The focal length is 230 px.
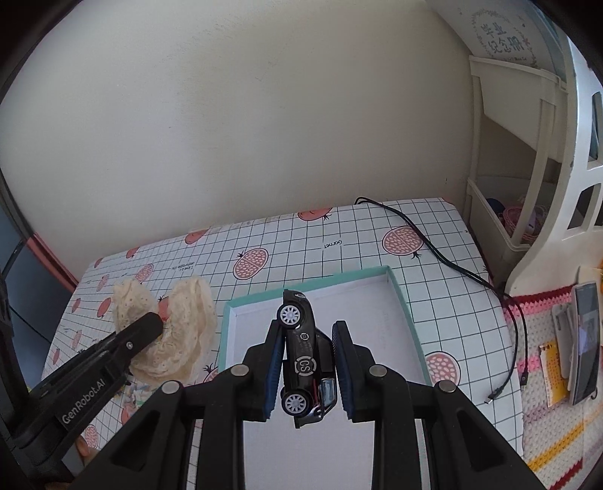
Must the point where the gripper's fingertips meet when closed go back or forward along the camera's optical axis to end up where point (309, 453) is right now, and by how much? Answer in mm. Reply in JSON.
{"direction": "forward", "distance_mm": 53}

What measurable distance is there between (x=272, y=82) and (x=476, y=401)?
0.557m

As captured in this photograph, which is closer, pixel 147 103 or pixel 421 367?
pixel 421 367

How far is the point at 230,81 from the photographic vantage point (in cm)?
31.5

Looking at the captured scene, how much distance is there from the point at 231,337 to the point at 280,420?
12.9 centimetres

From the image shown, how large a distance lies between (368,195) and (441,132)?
0.717 feet

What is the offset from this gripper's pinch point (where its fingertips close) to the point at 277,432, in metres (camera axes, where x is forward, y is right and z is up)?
(0.076, -0.032, -0.146)

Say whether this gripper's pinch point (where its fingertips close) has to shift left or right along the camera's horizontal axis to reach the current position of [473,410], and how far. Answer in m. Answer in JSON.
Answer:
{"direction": "right", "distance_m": 0.053}

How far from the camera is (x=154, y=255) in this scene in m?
0.513

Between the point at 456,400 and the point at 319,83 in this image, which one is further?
the point at 319,83

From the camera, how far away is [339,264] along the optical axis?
0.341 metres

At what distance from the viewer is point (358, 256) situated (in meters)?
0.343

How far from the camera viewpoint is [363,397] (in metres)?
0.067

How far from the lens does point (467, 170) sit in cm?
38.7

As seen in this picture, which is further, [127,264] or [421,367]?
[127,264]

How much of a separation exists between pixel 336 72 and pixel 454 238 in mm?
344

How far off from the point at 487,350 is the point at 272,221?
42.2 centimetres

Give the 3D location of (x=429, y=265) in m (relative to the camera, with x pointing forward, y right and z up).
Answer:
(0.298, 0.177, 0.001)

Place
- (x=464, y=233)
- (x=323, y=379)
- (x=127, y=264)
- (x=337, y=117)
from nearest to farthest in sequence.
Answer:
(x=323, y=379), (x=464, y=233), (x=337, y=117), (x=127, y=264)

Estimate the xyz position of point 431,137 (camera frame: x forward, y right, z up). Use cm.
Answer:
(35.9, 25.0, 25.4)

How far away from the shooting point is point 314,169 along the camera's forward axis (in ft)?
1.491

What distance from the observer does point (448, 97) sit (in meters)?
0.284

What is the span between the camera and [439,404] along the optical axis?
5.5 centimetres

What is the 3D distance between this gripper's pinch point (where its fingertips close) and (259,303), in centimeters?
19.6

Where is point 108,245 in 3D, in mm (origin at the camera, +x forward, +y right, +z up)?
(690, -805, 83)

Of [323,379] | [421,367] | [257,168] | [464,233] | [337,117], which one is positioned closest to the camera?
[323,379]

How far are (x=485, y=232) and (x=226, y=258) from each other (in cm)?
51.0
